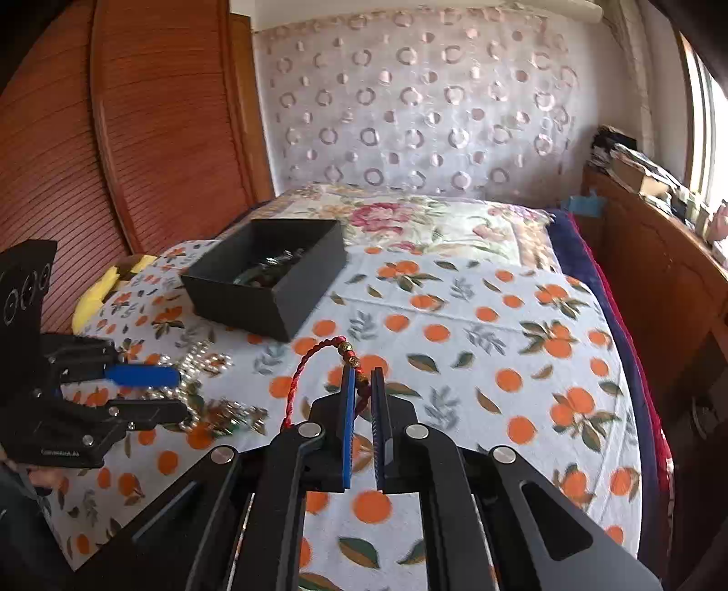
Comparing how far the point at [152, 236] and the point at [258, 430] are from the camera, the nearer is the point at [258, 430].
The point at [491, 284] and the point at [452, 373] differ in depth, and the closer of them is the point at [452, 373].
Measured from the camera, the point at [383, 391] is 10 cm away.
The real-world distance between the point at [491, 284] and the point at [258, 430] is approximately 25 cm.
